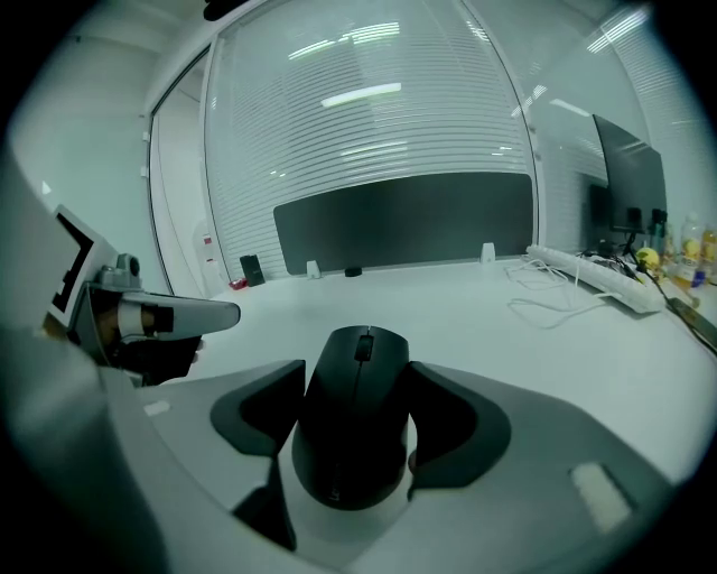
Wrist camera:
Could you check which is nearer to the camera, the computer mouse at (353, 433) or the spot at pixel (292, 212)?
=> the computer mouse at (353, 433)
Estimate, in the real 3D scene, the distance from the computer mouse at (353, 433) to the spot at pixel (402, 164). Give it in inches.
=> roughly 20.8 inches
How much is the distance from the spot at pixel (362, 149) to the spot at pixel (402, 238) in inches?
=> roughly 10.9 inches
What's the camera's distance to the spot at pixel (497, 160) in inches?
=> roughly 13.1 inches
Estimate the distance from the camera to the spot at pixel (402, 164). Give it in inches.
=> roughly 15.7 inches
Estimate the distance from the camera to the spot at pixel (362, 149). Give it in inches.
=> roughly 15.9 inches
